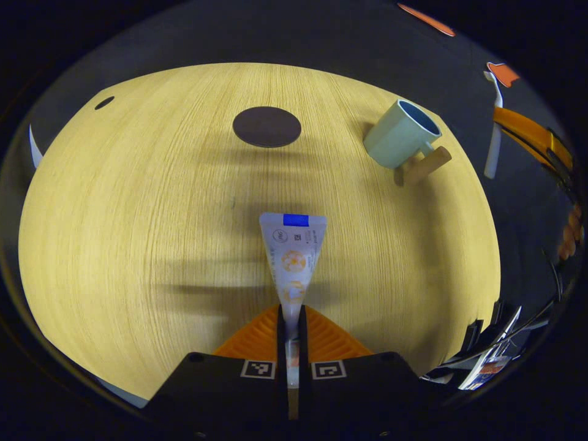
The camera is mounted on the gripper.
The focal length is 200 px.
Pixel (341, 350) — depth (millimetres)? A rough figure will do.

73 mm

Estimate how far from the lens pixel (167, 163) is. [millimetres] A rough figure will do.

162 mm

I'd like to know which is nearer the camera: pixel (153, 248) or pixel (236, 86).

pixel (153, 248)

